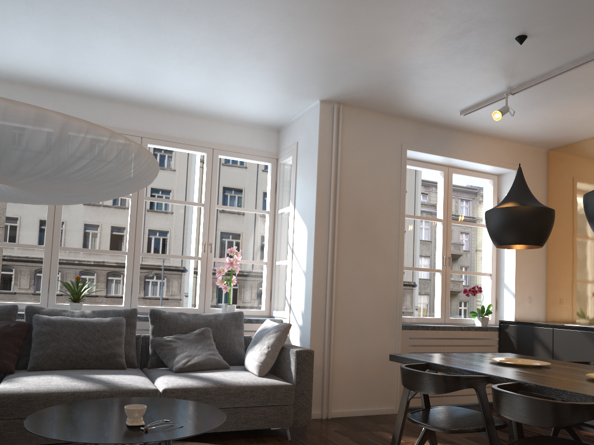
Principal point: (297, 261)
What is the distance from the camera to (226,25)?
3356 mm

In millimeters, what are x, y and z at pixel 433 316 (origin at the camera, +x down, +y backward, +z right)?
(6209, -57198, 15168)

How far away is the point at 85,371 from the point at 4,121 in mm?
2347

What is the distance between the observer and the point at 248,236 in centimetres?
5516

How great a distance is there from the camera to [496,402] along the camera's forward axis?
2.27 m

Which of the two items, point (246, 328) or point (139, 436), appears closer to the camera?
point (139, 436)

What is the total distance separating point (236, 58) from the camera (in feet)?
12.5

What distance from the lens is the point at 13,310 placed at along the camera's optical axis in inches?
150

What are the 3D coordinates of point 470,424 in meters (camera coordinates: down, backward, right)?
(0.87, -2.73, 0.92)

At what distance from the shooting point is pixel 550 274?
18.3ft

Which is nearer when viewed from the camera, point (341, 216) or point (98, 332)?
point (98, 332)

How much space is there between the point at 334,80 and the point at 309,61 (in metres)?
0.39

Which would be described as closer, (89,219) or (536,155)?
(536,155)

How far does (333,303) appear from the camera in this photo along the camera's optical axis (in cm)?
449

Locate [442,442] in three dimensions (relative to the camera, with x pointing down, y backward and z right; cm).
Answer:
(135, -381, 108)

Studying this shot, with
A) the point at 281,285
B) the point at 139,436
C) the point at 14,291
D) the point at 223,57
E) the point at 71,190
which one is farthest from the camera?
the point at 14,291

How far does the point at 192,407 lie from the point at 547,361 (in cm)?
234

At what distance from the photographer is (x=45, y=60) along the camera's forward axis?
400cm

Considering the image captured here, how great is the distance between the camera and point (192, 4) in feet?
10.3

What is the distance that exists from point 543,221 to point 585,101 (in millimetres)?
1933

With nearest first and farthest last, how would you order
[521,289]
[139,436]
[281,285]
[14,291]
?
[139,436]
[521,289]
[281,285]
[14,291]

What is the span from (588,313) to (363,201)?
8.46 feet

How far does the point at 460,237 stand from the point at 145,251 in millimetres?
35574
